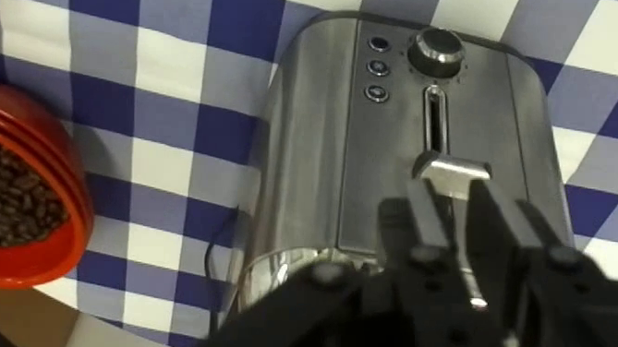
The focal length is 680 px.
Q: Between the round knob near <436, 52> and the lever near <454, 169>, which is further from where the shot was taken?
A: the round knob
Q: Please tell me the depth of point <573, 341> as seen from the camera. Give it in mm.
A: 103mm
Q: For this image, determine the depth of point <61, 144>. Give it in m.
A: 0.412m
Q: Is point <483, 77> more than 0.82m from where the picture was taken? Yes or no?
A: no
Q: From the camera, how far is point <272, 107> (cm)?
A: 35.3cm
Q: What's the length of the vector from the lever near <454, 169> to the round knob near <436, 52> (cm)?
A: 7.7cm
